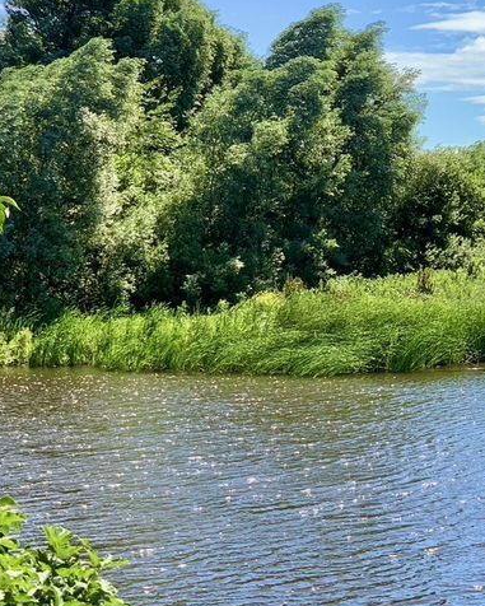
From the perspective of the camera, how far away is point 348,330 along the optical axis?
3071cm

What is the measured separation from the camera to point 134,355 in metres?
32.6

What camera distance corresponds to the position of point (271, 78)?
40.9 meters

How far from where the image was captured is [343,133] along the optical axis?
42.0 m

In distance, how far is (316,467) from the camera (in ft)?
60.4

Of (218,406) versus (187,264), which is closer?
(218,406)

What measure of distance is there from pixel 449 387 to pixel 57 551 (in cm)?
2285

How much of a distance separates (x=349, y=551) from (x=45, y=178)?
24493 mm

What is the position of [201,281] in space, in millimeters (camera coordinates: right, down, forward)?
(-1270, -650, 38909)

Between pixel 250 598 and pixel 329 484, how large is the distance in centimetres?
531

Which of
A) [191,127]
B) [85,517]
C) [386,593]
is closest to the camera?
[386,593]

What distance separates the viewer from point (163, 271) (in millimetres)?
39155

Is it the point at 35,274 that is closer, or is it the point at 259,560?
the point at 259,560

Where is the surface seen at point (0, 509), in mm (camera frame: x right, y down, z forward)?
(-829, 709, 4230)

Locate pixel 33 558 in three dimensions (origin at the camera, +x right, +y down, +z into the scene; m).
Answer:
(-0.73, 0.89, 4.29)

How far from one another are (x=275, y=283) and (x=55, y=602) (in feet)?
116

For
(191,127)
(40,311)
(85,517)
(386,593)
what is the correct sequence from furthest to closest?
(191,127) > (40,311) > (85,517) > (386,593)

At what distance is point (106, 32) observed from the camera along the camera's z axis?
54286mm

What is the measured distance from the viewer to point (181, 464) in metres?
19.0

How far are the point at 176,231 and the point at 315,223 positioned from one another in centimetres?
507

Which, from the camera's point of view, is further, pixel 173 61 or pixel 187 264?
pixel 173 61

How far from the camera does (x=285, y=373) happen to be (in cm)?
3029

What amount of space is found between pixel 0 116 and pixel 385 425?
18.8m
